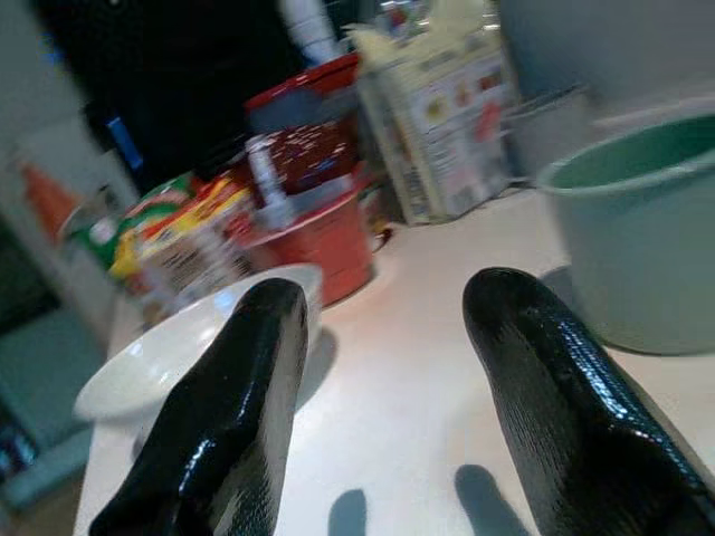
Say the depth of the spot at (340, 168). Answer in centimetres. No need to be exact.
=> 50 cm
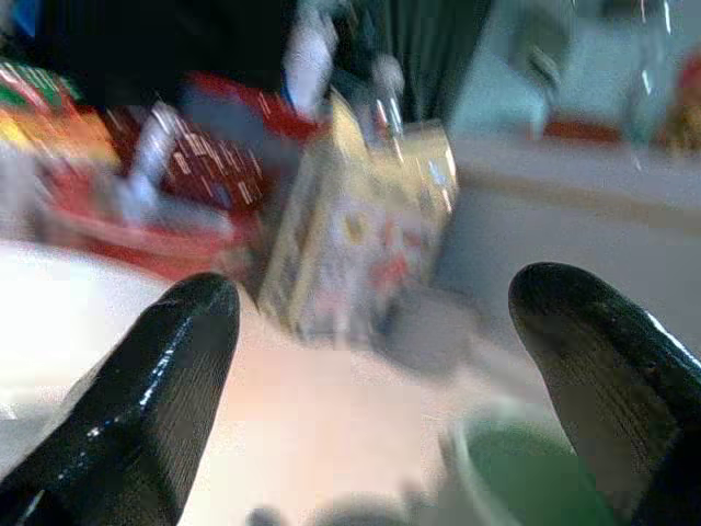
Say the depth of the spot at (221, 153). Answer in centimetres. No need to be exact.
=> 42 cm
